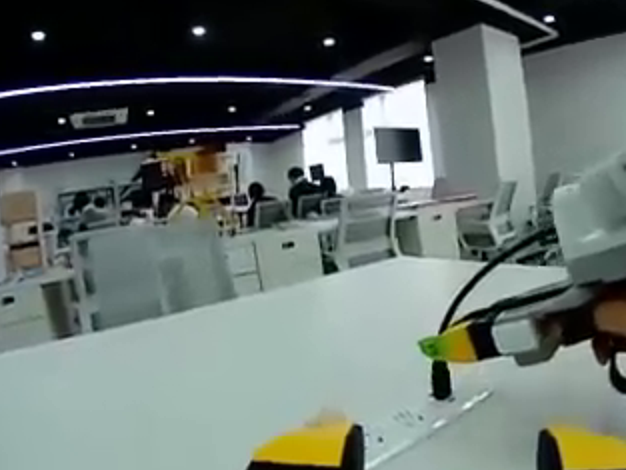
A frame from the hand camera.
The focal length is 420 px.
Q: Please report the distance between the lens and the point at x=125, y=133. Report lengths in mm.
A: Roughly 5891 mm.
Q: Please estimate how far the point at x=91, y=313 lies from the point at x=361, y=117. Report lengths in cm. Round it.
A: Around 471 cm, point to point.
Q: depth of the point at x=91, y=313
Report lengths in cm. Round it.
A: That's 171 cm.
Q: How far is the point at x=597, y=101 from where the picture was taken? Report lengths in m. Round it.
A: Looks like 3.95 m.
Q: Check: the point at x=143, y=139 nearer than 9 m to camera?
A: Yep.
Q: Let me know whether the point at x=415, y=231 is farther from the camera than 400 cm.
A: Nope.
